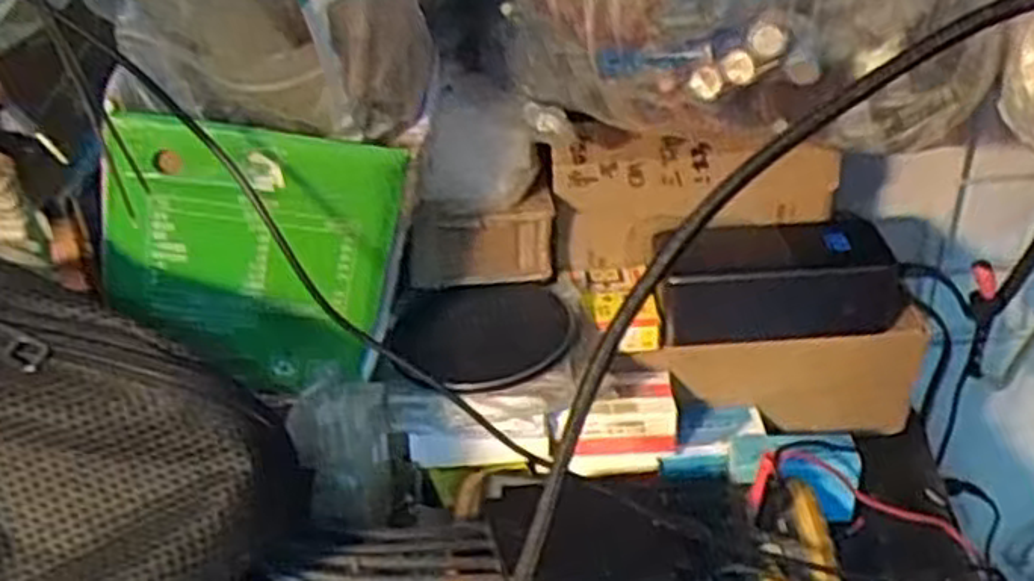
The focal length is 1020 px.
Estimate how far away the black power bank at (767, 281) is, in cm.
58.0
